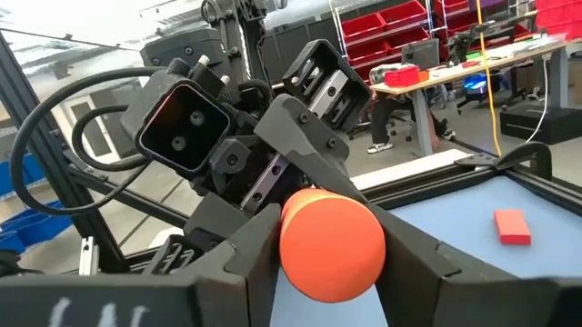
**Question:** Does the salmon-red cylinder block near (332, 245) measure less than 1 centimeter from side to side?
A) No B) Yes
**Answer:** A)

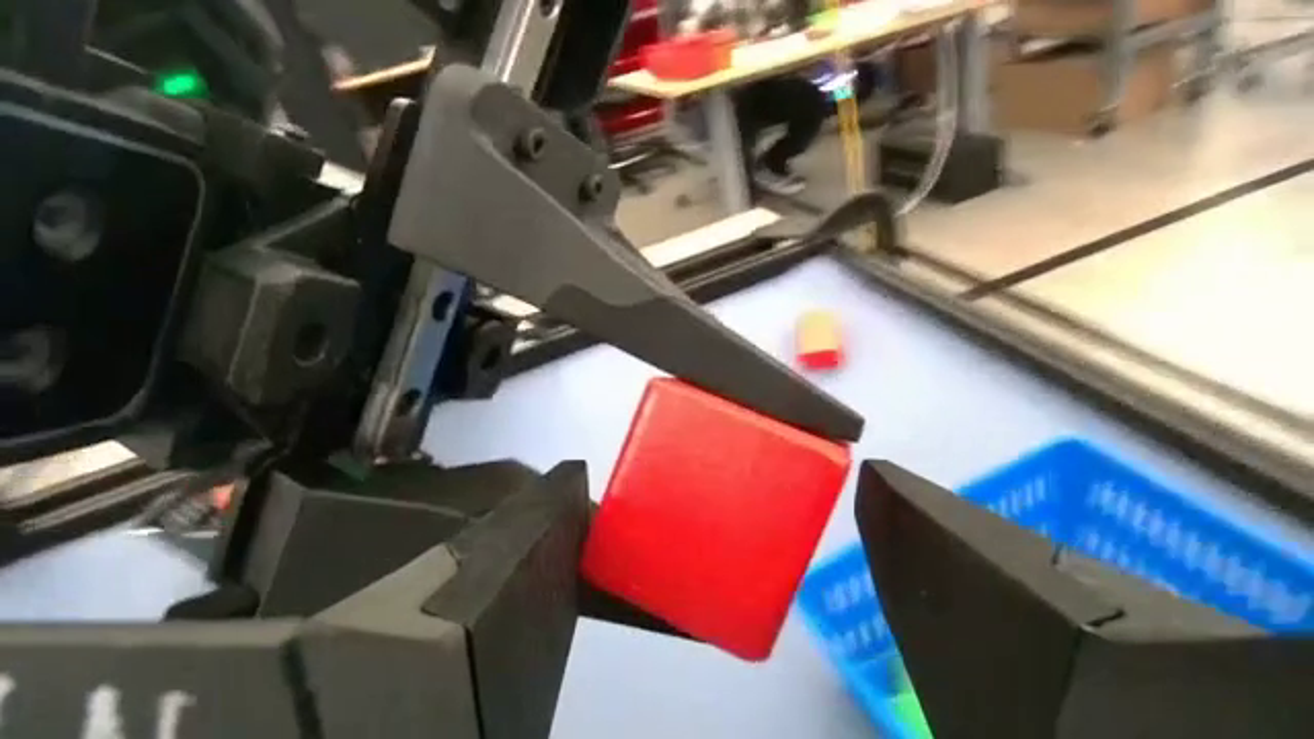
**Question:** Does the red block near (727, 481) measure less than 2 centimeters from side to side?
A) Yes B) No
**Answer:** B)

